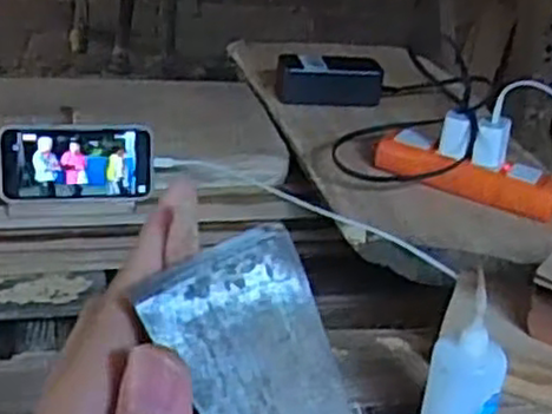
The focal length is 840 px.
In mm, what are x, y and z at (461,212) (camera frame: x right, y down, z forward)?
(188, 6, 853)

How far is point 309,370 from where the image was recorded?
21.3 cm

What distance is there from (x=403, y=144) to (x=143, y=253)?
720mm

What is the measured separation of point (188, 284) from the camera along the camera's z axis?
0.203 m

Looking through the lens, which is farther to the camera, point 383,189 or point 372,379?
point 383,189

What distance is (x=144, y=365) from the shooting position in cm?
18.5

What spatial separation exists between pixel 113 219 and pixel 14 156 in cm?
11.9

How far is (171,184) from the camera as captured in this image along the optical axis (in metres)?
0.905

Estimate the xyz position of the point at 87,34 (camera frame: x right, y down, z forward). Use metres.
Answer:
(-0.431, -0.395, 1.926)

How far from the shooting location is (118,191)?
87.0cm

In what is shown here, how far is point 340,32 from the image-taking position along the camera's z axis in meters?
2.095

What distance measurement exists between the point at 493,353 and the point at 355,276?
13.99 inches

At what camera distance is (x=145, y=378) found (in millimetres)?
185

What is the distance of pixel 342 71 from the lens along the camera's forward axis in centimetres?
105.5

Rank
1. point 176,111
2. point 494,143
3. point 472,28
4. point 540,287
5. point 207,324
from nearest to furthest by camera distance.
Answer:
point 207,324 → point 540,287 → point 494,143 → point 176,111 → point 472,28

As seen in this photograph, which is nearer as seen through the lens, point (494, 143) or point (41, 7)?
point (494, 143)

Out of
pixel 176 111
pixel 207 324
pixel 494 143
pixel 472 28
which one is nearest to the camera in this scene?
pixel 207 324

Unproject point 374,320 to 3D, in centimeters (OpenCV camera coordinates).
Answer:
(10.5, 12.1, 89.8)

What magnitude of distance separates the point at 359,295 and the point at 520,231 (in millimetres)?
184

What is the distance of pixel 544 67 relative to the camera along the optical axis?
80.36 inches

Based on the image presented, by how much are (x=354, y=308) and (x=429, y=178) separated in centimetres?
16.1

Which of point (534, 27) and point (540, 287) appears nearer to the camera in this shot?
point (540, 287)

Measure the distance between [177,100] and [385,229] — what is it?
0.349 meters
